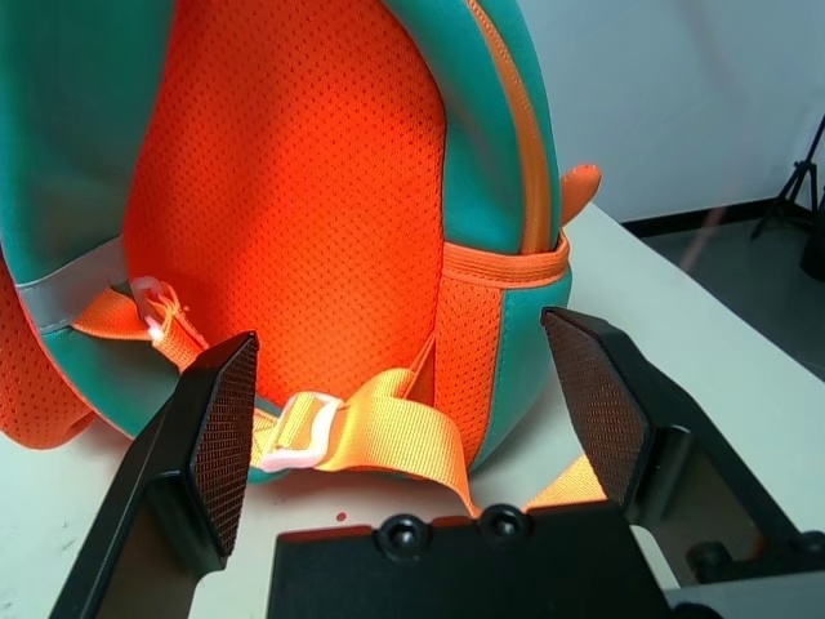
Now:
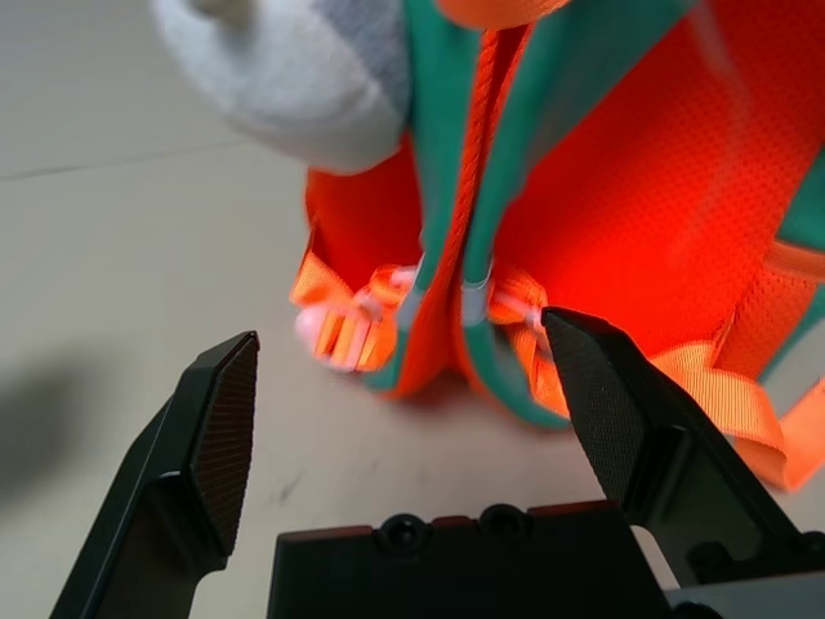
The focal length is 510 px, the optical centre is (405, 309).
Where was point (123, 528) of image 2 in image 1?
on the gripper
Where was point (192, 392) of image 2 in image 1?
on the gripper
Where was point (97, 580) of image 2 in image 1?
on the gripper
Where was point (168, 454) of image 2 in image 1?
on the gripper
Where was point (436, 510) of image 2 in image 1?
hidden
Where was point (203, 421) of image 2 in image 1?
on the gripper
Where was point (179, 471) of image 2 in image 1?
on the gripper
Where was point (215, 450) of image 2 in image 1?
on the gripper
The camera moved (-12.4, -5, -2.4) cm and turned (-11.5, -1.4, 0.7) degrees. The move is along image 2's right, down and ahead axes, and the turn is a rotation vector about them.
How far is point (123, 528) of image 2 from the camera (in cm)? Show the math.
In image 1: it moves with the camera, so can't triangulate
Depth ~ 6.8 cm
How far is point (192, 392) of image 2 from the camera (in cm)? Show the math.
In image 1: it moves with the camera, so can't triangulate
Depth ~ 9.2 cm
